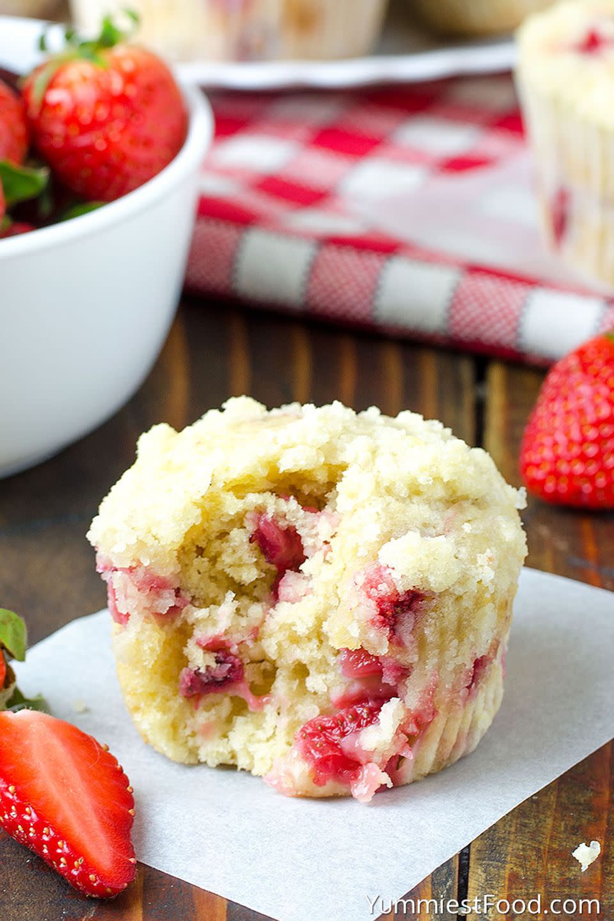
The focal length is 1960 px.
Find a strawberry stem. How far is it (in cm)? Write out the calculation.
Position in the image: (82, 49)
Edges: (34, 82), (138, 16)
Size in the image = √((138 - 34)² + (82 - 16)²) = 123 px
Physical size ≈ 2.6 cm
Distance = focal length × physical size / size in the image = 1960 × 2.6 / 123 = 41.4 cm
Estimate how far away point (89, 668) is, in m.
0.363
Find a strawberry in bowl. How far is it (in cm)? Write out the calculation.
Position in the image: (105, 115)
Edges: (70, 31), (132, 188)
Size in the image = √((132 - 70)² + (188 - 31)²) = 169 px
Physical size ≈ 3.6 cm
Distance = focal length × physical size / size in the image = 1960 × 3.6 / 169 = 41.8 cm
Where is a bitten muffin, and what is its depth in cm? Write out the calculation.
Position in the image: (309, 592)
Edges: (92, 541), (504, 633)
Size in the image = √((504 - 92)² + (633 - 541)²) = 422 px
Physical size ≈ 7.3 cm
Distance = focal length × physical size / size in the image = 1960 × 7.3 / 422 = 33.9 cm
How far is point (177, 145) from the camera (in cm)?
42.8
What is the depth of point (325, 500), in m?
0.344
